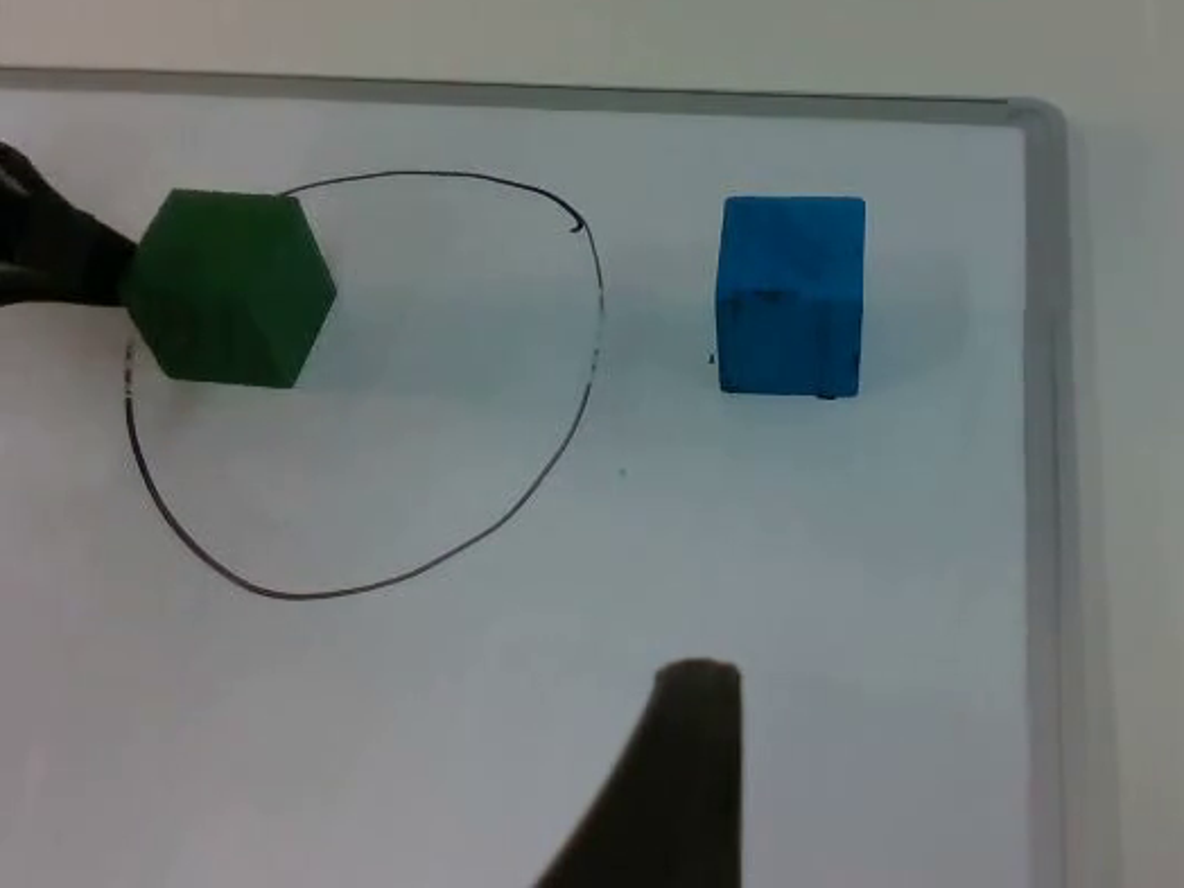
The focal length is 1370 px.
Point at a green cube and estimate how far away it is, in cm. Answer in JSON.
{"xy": [227, 288], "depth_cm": 45.8}
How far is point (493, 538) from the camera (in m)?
0.444
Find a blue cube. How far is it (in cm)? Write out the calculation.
Location: (791, 292)
Endpoints: (787, 393), (791, 197)
Apparent size = sqrt((791 - 787)^2 + (393 - 197)^2) = 196 px
True size ≈ 6.7 cm
Distance = focal length * true size / apparent size = 1370 * 6.7 / 196 = 46.8 cm
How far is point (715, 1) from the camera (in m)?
0.637
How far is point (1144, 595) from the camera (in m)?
0.417
